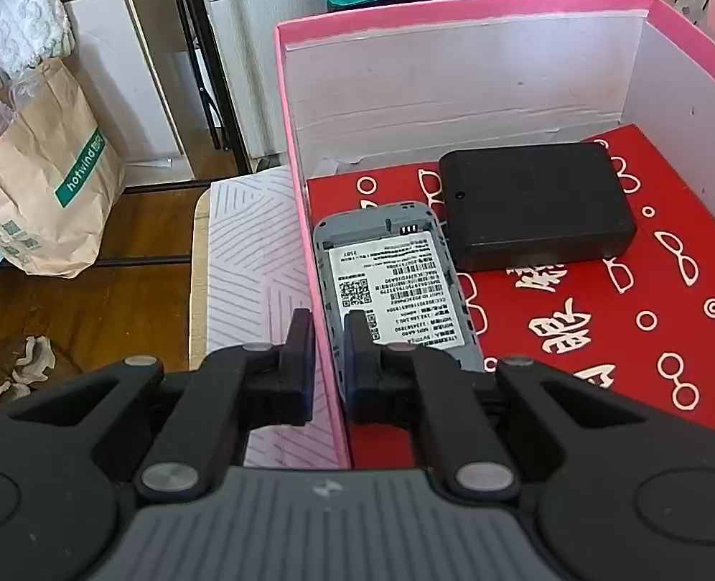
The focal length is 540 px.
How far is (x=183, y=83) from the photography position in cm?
113.4

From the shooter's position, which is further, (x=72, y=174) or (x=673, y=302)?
(x=72, y=174)

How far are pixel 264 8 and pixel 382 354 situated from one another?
3.044 ft

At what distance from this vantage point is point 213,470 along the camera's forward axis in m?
0.066

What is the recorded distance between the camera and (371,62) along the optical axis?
9.26 inches

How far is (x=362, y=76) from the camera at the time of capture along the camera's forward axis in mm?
241

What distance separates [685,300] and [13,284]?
132.2 centimetres

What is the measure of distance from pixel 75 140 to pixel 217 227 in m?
0.773

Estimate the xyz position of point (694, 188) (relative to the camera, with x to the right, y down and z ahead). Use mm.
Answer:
(181, -46, 241)

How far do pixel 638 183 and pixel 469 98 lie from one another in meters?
0.106

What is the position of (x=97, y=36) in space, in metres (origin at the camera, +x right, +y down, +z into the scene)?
(-0.542, -0.510, 0.922)

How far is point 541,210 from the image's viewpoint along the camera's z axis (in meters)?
0.239

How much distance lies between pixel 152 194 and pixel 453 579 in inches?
51.31

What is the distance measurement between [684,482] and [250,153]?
1170 millimetres

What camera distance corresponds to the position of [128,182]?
1.226 meters

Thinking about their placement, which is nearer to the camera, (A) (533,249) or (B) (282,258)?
(A) (533,249)

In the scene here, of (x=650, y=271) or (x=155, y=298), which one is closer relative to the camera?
(x=650, y=271)

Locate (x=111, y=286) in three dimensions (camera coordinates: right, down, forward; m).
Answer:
(-0.537, 0.006, 1.089)

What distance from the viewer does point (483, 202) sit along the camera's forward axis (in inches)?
9.69

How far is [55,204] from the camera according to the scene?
838 mm

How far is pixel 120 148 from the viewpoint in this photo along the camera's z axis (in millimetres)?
1161

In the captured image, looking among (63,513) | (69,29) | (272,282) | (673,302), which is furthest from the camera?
(69,29)

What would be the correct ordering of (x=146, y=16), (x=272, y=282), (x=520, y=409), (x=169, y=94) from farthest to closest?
(x=169, y=94)
(x=146, y=16)
(x=272, y=282)
(x=520, y=409)
